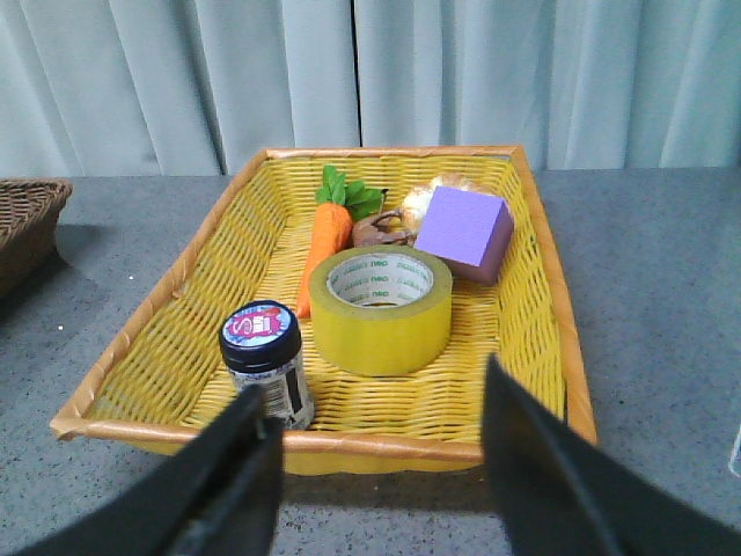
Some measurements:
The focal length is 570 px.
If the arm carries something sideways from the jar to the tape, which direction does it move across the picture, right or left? Right.
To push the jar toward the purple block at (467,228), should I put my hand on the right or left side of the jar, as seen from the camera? Left.
